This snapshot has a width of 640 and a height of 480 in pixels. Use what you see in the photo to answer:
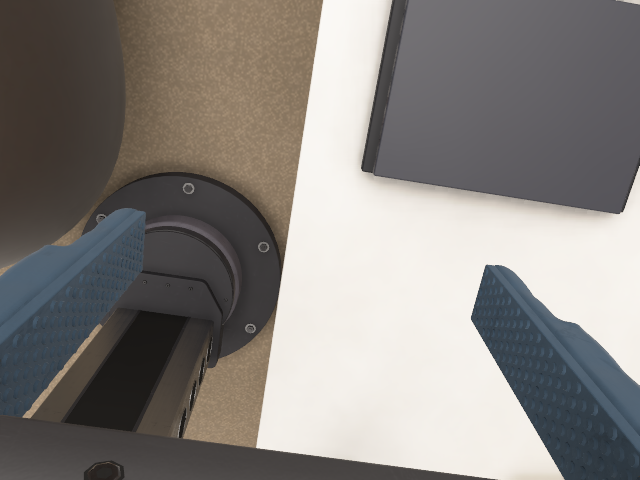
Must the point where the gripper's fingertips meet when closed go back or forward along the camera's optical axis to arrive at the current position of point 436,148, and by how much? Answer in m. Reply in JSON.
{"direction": "forward", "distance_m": 0.286}

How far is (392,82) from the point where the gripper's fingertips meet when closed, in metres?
0.313

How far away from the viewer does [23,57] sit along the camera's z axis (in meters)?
0.700

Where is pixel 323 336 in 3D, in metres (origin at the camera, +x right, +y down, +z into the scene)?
(0.004, 0.104, 0.583)

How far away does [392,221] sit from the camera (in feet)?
1.782

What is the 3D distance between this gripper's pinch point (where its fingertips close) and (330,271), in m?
0.353

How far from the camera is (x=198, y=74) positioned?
118.4 cm

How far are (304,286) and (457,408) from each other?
229 millimetres

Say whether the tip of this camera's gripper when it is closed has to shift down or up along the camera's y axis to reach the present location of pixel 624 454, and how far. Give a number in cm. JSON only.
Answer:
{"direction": "down", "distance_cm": 3.4}

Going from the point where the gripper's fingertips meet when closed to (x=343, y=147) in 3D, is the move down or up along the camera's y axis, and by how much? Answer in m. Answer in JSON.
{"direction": "up", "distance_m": 0.099}

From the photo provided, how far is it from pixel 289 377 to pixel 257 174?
28.81 inches

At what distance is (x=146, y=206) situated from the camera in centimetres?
123.0

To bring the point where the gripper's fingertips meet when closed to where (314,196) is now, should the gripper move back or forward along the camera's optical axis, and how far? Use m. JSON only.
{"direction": "forward", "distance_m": 0.326}

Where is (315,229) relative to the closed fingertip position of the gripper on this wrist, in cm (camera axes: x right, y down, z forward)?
(-0.2, -2.1, 33.7)

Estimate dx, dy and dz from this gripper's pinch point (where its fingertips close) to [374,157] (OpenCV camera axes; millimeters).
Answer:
(53, -88, 300)

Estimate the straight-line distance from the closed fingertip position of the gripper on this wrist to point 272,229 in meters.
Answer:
1.097

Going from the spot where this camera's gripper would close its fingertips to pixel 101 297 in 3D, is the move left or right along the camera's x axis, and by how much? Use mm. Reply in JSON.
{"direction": "left", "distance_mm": 64}

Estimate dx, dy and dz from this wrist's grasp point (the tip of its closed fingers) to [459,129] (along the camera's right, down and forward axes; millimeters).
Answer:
(128, -110, 281)

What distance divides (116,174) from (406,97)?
94.7cm

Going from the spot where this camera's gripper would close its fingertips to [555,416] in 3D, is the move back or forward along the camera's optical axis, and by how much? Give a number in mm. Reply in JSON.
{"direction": "back", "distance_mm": 68}
